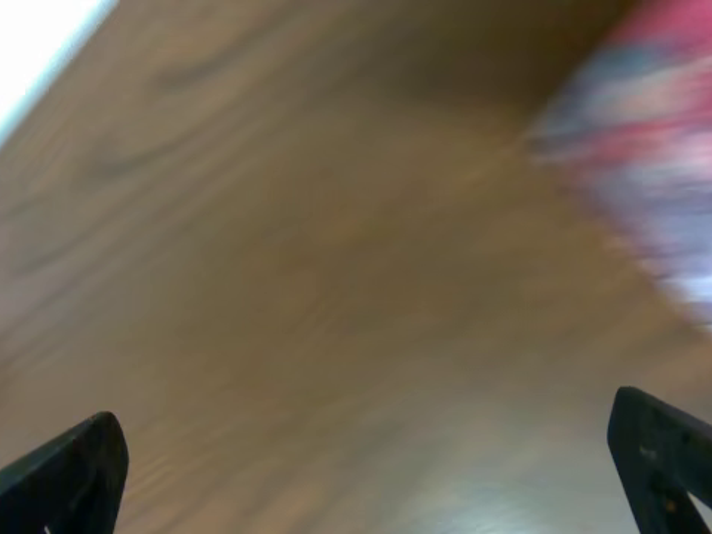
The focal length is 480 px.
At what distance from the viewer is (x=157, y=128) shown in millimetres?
282

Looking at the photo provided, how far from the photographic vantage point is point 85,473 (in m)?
0.082

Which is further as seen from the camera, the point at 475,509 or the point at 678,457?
the point at 475,509

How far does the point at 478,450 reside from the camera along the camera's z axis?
0.210 meters

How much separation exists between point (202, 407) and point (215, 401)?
11 mm

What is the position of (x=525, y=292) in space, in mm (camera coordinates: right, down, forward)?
(71, 11, 201)

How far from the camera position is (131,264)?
11.55 inches

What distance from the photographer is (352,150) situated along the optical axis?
0.232 metres

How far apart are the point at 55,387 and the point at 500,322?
29.8cm

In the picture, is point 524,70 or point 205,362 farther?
point 205,362

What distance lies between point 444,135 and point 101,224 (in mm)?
221

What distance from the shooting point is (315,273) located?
241 millimetres

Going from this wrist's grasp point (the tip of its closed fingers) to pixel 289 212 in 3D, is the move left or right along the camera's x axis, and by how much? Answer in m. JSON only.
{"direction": "left", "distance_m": 0.033}

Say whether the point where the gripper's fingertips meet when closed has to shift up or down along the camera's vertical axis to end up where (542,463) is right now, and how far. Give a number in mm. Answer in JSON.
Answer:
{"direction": "down", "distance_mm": 47}

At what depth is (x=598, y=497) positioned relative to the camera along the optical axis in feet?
0.627

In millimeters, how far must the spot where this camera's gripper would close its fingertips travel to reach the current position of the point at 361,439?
147

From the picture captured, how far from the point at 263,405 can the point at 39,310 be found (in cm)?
19.0

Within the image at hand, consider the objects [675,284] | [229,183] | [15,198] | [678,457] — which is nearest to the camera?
[678,457]

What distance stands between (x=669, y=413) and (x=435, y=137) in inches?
6.28

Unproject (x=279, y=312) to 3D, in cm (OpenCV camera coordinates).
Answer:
(-4.0, 2.3, 25.1)

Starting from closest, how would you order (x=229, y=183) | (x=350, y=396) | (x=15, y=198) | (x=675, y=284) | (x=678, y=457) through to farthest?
1. (x=678, y=457)
2. (x=675, y=284)
3. (x=350, y=396)
4. (x=229, y=183)
5. (x=15, y=198)

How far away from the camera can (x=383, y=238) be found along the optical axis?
8.92 inches

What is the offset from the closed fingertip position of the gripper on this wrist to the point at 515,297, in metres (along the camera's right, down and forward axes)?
(0.068, -0.022, 0.108)

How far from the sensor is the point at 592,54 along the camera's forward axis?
0.621 ft

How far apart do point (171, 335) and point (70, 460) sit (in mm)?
213

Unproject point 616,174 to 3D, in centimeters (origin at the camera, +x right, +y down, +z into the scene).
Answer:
(10.1, -3.6, 18.6)

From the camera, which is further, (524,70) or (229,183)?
(229,183)
